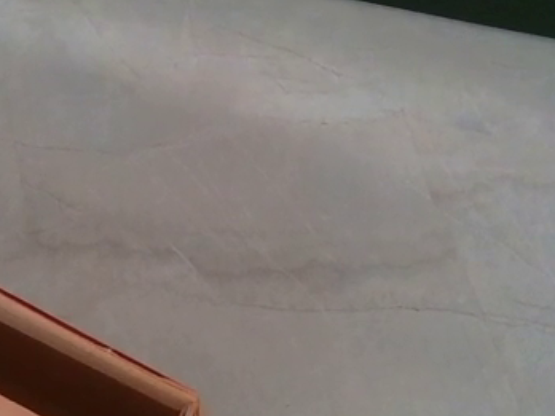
Measured from the camera, the farther of the point at (463, 373) and the point at (106, 93) is the point at (106, 93).
The picture puts the point at (265, 353) at a depth of 0.214 metres.
Measured from the camera, the farther of the point at (477, 120) and the point at (109, 259) is the point at (477, 120).
The camera is separated from the point at (358, 346) by 0.218 metres.
The direct distance between the point at (109, 259) and the point at (362, 180) works out to 0.099 metres.
The straight-line distance between the point at (106, 93) and the point at (358, 346) is 0.138 metres.
The picture puts the point at (362, 180) at a depth of 0.244 metres.
